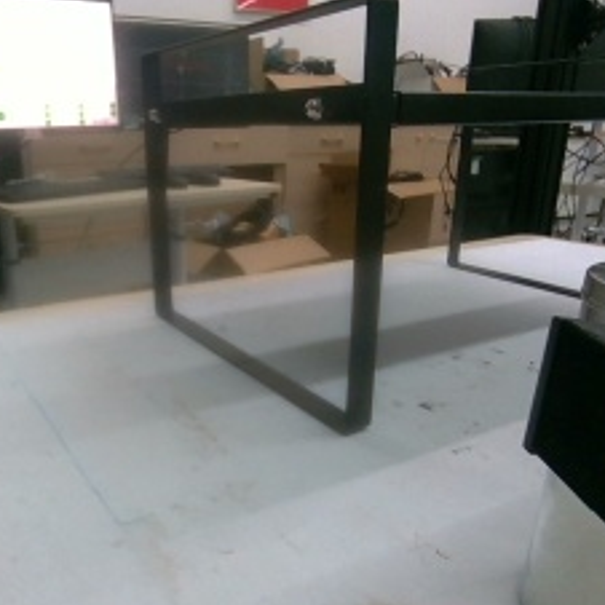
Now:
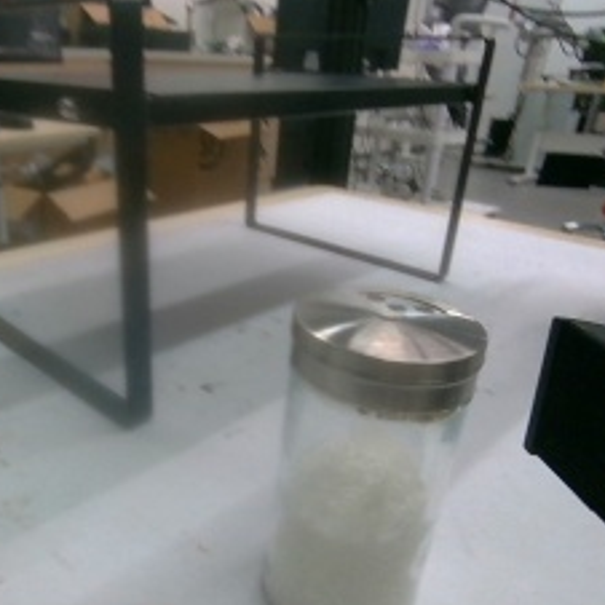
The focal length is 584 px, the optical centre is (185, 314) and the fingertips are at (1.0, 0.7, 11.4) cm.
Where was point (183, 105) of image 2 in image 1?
[426, 107]
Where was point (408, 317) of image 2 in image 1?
out of view
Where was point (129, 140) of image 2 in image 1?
[374, 139]
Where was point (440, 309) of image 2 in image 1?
out of view
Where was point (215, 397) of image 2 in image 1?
[437, 415]
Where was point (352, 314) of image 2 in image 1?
out of view
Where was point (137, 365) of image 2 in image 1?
[361, 374]
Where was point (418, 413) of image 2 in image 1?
out of view
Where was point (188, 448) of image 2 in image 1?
[413, 458]
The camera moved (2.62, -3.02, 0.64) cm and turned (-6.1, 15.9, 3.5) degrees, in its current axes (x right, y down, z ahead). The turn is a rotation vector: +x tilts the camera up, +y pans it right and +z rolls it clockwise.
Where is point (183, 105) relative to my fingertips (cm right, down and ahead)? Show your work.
Same point in image 1: (426, 107)
Lens distortion: small
Without the rotation = (426, 107) rotated by (6.1, -15.9, -3.5) degrees = (244, 42)
Disparity in y = 42 - 105 = -63 px
Pixels from centre = 42 - 314 = -272 px
Depth = (focal length * move down - pixels from centre * move ahead) / disparity = (584 * (-3.02) - (-272) * 0.64) / (-63) = (-1763.68 - (-174.08)) / (-63) = -1589.6 / (-63) = 25.2 cm
Right of the camera = (x - centre x) * depth / focal length = (183 - 185) * 25.2 / 584 = -0.1 cm
Down from the camera = (y - centre y) * depth / focal length = (105 - 314) * 25.2 / 584 = -9.0 cm
Offset = (right, down, depth) - fingertips = (-0.1, -9.0, 25.2) - (1.0, 0.7, 11.4) = (-1.1, -9.7, 13.8) cm
Would the fingertips close on that exact spot? no
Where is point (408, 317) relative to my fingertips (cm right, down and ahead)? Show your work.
Same point in image 1: out of view, so can't triangulate
Depth by eye ~ 15.4 cm
Right of the camera = (x - centre x) * depth / focal length = (408 - 185) * 15.4 / 584 = 5.9 cm
Down from the camera = (y - centre y) * depth / focal length = (317 - 314) * 15.4 / 584 = 0.1 cm
Offset = (right, down, depth) - fingertips = (5.9, 0.1, 15.4) - (1.0, 0.7, 11.4) = (4.9, -0.6, 4.0) cm
Would the fingertips close on that exact spot? no
